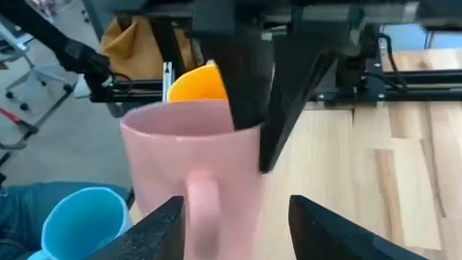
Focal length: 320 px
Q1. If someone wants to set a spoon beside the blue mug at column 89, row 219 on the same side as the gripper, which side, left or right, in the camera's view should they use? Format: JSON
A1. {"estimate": "right"}

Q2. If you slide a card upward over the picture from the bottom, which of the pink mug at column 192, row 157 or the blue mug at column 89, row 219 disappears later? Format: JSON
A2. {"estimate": "the pink mug"}

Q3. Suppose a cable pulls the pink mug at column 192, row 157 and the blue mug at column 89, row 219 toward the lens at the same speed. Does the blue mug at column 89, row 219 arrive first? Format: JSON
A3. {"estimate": "no"}

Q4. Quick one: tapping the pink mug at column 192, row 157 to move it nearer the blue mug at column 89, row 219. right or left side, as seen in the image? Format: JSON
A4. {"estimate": "right"}

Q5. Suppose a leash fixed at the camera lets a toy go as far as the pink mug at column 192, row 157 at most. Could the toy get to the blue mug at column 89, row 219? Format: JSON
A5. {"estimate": "no"}

